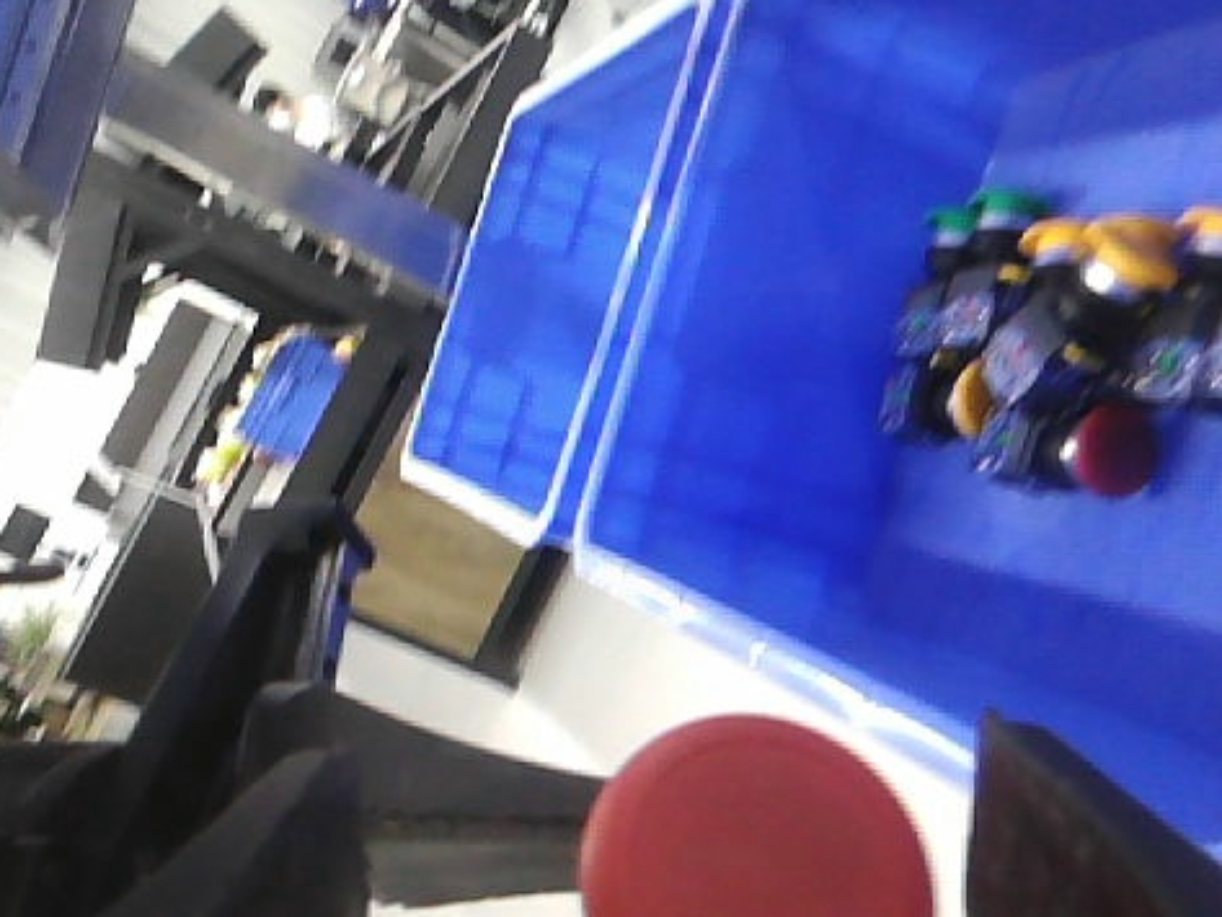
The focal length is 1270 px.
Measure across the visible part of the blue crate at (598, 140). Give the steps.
Physical span ≈ 31.9 cm
Edges: (480, 519), (630, 27)
Span in the image = sqrt((630 - 480)^2 + (519 - 27)^2) = 514 px
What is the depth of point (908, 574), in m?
0.63
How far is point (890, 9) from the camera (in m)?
0.62
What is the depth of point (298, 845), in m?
0.10
